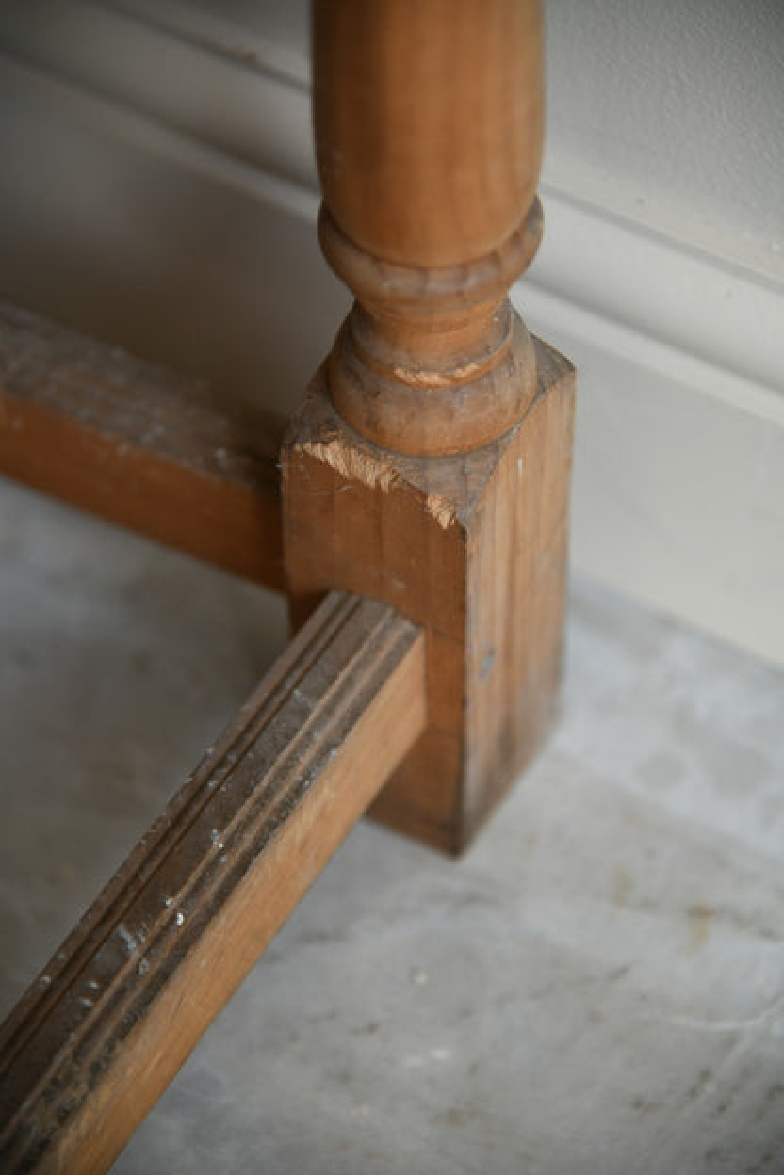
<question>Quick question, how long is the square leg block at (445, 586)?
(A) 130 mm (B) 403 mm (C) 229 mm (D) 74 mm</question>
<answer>A</answer>
